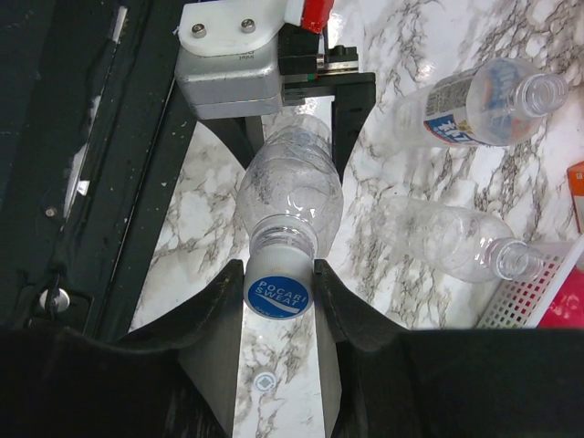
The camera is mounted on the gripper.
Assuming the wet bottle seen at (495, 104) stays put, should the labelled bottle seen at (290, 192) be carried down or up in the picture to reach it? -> up
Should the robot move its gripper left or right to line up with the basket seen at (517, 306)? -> right
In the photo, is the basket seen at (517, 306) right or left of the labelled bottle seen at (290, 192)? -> right
